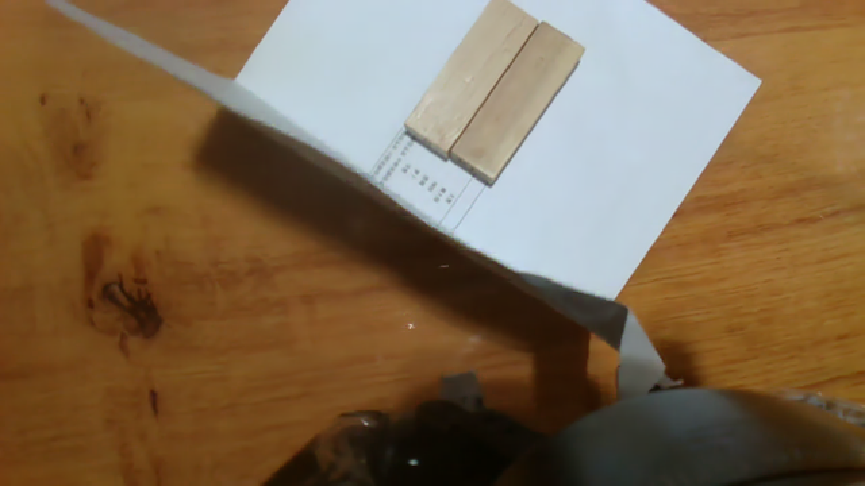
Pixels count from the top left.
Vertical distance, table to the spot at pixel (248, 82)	0.0 cm
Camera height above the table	29.3 cm
